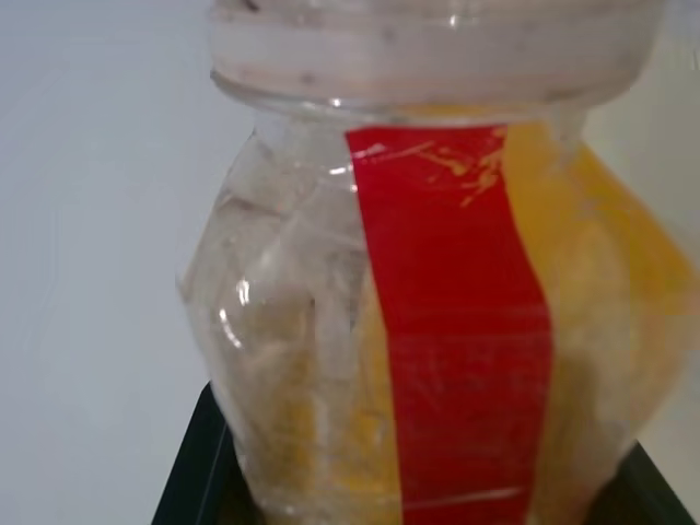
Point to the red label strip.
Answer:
(459, 327)

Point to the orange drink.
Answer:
(613, 283)

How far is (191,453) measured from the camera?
0.063 m

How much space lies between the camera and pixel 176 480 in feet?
0.195

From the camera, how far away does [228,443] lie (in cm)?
6.4
